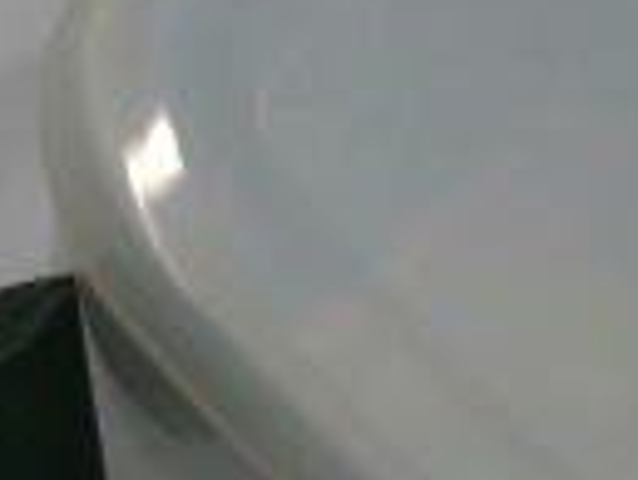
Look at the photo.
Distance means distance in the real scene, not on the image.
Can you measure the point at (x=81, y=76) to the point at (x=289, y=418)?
0.037m
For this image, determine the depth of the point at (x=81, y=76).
0.103m
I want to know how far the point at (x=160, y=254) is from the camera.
0.095m
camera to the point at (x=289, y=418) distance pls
0.092m
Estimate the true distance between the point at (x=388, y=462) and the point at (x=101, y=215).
0.033m
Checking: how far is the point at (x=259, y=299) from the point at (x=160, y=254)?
0.009m
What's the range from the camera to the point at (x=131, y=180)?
0.098m
